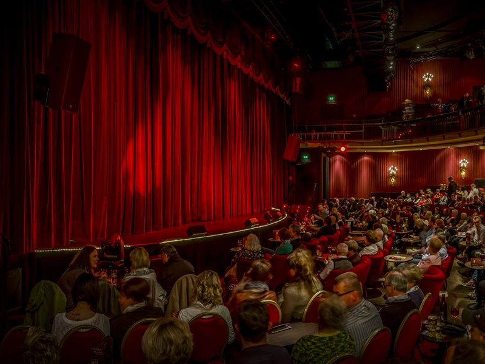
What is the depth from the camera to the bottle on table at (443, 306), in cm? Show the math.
Edges: (443, 290), (443, 321)
Actual span parallel to the image plane ~ 33.9 cm
Span in the image = 321 - 290 = 31 px
Focal length ~ 410 px
Depth = focal length * actual span / span in the image = 410 * 33.9 / 31 = 448.4 cm
